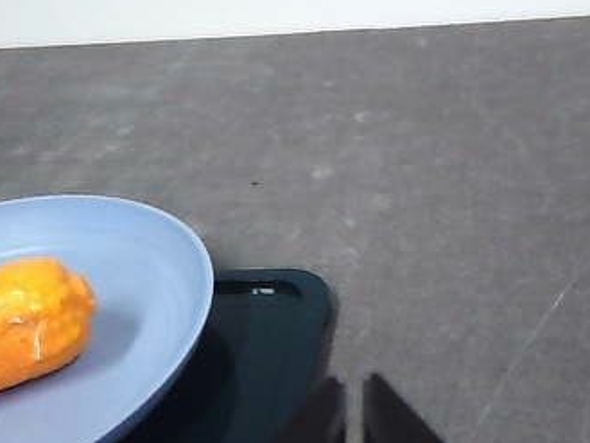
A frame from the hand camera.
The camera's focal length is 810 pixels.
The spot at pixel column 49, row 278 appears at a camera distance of 32 cm.
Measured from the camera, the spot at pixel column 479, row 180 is 45 cm away.
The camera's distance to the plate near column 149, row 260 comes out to 38 cm.
